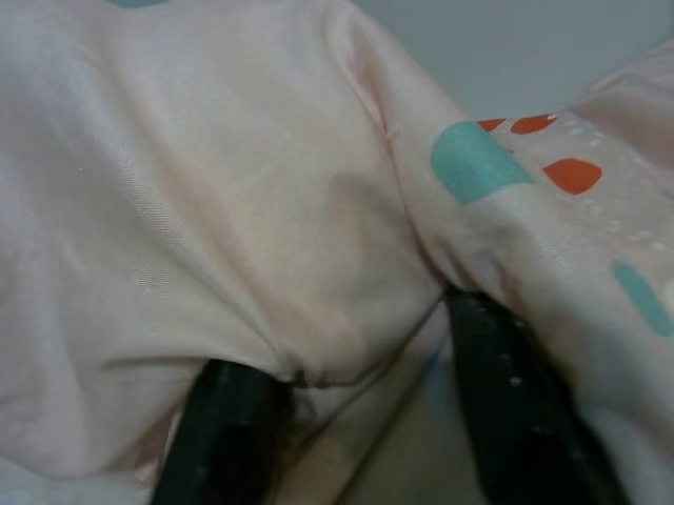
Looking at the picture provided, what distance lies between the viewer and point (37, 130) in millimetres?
78

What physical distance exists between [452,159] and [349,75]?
3.2cm

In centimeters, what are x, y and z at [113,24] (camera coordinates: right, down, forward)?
(-4.6, -4.6, 8.7)

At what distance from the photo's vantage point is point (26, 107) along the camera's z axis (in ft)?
0.256

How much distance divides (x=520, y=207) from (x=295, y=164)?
40mm

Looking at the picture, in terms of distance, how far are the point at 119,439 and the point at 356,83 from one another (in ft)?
0.275

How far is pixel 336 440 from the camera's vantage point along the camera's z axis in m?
0.089

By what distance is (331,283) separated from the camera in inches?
3.04

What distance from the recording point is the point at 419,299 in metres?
0.089

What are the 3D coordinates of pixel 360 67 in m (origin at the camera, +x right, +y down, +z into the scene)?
(0.004, -0.040, 0.094)

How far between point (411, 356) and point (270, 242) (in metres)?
0.040

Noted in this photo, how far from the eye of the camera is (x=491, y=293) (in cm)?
8.1

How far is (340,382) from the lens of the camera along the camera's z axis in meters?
0.083

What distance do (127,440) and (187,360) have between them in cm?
1.9

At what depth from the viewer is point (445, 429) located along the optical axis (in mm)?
91

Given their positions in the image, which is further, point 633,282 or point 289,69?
point 289,69

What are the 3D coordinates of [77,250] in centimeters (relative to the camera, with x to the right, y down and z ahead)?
(-4.8, 0.0, 7.7)

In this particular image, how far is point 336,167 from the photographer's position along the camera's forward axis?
8.2 centimetres

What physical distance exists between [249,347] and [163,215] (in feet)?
0.088
